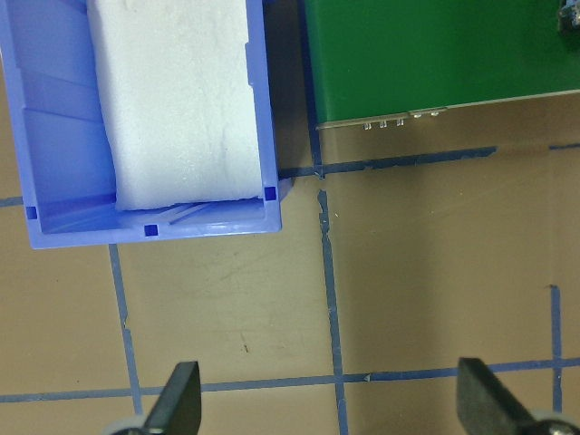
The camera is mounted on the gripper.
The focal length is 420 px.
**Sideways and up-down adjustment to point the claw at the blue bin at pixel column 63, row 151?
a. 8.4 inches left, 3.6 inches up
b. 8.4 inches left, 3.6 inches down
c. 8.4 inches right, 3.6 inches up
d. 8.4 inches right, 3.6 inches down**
a.

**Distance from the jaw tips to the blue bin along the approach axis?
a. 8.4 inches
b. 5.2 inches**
a.

